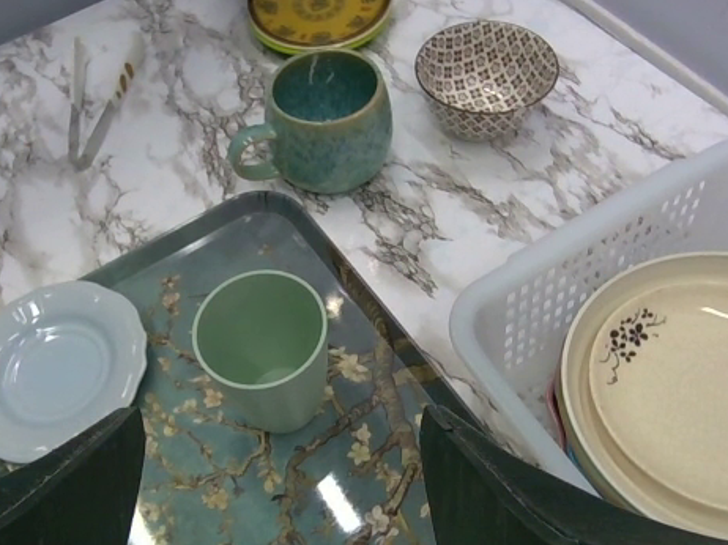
[request] Is the dark teal mug at 326,128 less than 0.06 metres wide?
A) Yes
B) No
[reply] B
[request] Seen in the photo, is the speckled bowl at 484,70 positioned left or right of the dark teal mug at 326,128?
A) right
B) left
[reply] A
[request] Horizontal direction for moving the amber-yellow plate at 320,2 to the speckled bowl at 484,70? (left/right)
A) left
B) right
[reply] B
[request] Considering only the image's vertical axis, to reach the dark teal mug at 326,128, which way does the amber-yellow plate at 320,2 need to move?
A) down
B) up
[reply] A
